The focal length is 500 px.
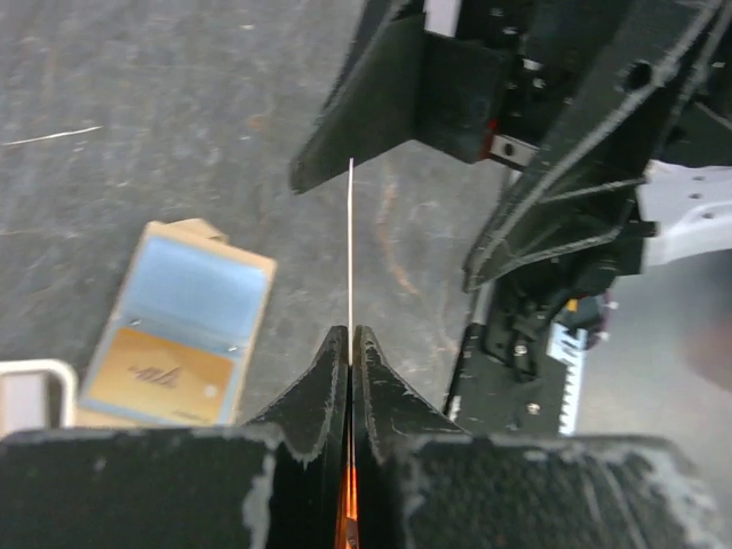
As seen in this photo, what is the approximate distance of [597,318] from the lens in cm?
53.9

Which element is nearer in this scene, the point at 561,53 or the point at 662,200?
the point at 561,53

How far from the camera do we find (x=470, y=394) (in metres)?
0.445

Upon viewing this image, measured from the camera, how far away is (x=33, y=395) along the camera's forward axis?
0.271 m

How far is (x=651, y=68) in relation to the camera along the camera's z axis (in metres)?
0.145

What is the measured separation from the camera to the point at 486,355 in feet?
1.534

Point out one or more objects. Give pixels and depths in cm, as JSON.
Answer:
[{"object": "light blue card", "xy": [197, 278], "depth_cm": 37.5}]

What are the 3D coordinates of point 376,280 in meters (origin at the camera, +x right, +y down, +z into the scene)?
(0.010, 0.006, 0.455)

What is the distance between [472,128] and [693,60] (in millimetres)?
88

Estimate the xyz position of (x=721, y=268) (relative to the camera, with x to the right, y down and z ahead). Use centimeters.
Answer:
(48.1, -0.9, 67.1)

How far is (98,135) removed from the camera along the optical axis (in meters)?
0.404

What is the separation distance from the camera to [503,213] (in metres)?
0.154

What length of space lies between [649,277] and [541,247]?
1.688 feet

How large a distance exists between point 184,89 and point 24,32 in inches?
5.31

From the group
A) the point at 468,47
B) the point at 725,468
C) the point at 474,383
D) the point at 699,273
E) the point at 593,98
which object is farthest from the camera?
the point at 699,273

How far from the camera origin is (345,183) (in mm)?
485

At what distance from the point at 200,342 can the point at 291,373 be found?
0.074 meters

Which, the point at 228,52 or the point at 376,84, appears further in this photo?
the point at 228,52
